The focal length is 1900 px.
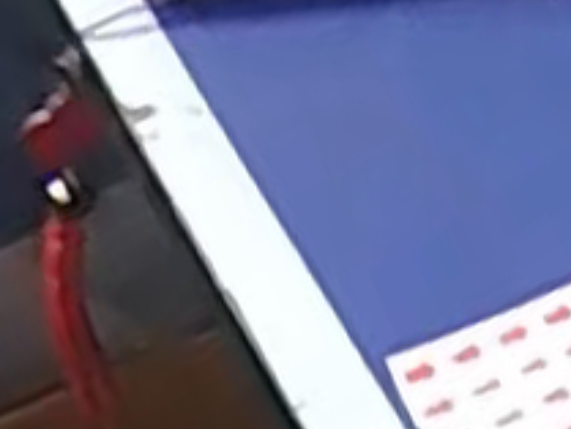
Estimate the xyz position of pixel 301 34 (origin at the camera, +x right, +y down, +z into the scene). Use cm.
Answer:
(0.4, -4.6, 48.1)

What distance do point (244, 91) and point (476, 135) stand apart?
2.34 inches

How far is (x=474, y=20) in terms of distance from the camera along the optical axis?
0.49 meters

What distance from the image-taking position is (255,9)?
1.577 ft

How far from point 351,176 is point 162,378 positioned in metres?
0.28

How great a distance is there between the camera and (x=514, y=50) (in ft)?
1.59

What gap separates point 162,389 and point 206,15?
0.28 meters

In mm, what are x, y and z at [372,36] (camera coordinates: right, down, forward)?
(22, -45, 484)

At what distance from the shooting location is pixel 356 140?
474 millimetres

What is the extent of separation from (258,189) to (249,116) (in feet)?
0.07

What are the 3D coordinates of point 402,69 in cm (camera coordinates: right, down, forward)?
(3.0, -3.7, 48.1)

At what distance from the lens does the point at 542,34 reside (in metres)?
0.49

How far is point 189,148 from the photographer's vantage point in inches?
18.14

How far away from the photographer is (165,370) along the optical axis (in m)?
0.73

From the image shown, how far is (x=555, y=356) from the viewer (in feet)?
1.38

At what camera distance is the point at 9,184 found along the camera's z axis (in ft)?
2.00
